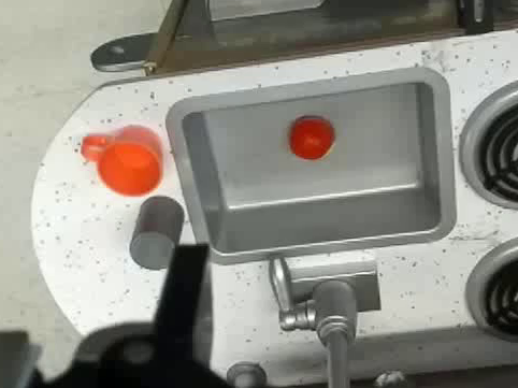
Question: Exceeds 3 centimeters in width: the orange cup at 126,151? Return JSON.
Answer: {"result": true}

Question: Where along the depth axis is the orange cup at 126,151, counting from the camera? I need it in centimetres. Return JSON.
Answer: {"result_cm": 69.7}

